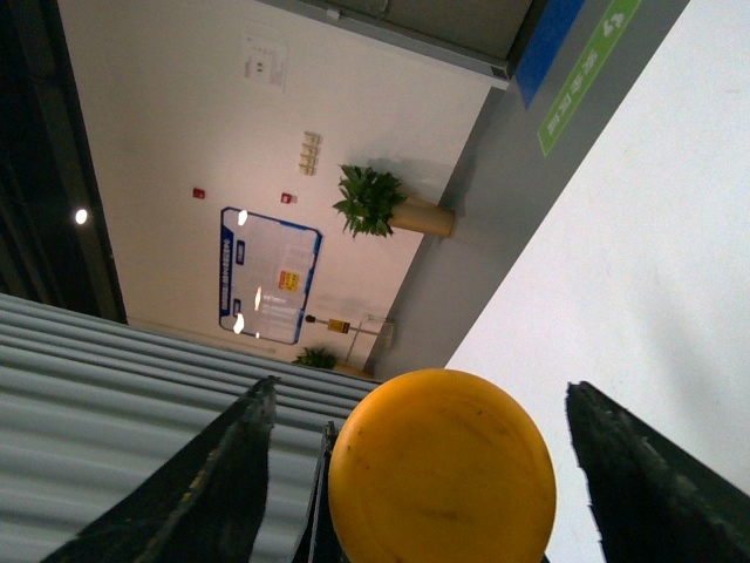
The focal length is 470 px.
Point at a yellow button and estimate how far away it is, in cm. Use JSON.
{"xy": [440, 470], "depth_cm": 7.8}
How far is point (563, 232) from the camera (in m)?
0.537
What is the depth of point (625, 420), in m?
0.078
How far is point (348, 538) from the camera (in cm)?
7.5
